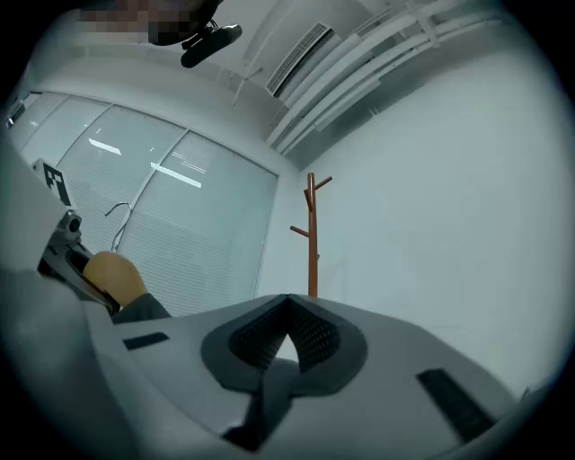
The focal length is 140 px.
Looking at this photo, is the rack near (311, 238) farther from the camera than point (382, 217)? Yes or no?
No.
